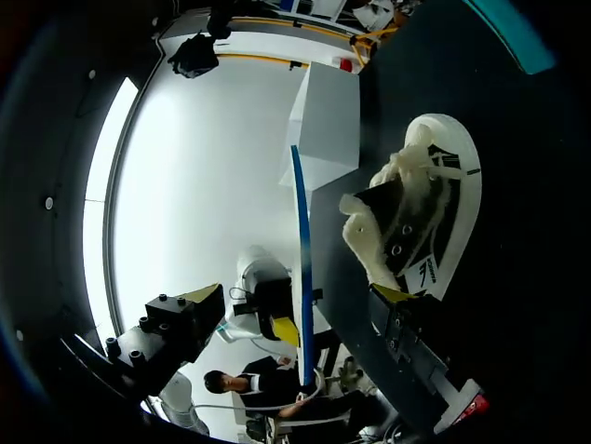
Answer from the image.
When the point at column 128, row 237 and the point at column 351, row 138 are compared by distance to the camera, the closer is the point at column 351, row 138.
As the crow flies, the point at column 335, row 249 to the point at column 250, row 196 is 4 feet.
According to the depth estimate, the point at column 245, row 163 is 5 feet from the camera.
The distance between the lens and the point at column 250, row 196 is 5 feet.
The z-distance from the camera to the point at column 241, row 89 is 5 feet.
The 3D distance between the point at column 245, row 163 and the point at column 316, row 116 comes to 4 feet.
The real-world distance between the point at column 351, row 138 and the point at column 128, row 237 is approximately 7 feet.
